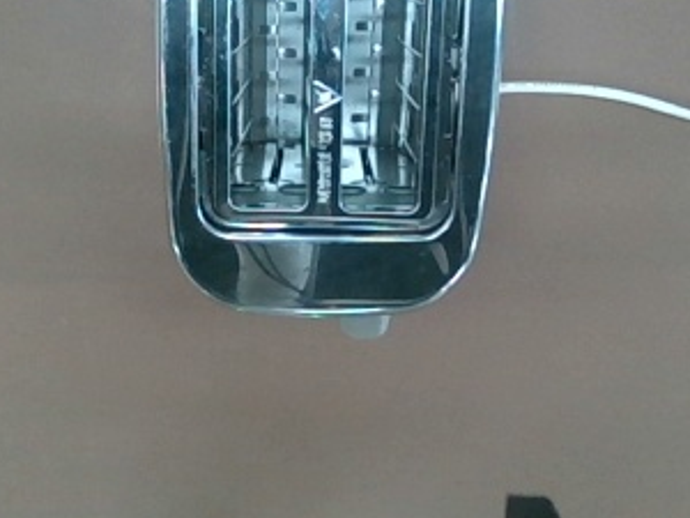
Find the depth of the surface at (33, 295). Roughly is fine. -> 0.62 m
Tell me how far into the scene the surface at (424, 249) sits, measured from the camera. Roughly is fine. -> 0.42 m
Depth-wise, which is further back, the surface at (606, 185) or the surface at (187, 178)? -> the surface at (606, 185)
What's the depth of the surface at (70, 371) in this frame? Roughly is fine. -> 0.64 m
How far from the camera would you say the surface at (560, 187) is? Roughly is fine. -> 0.61 m
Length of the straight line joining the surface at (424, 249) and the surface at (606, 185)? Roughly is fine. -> 0.23 m
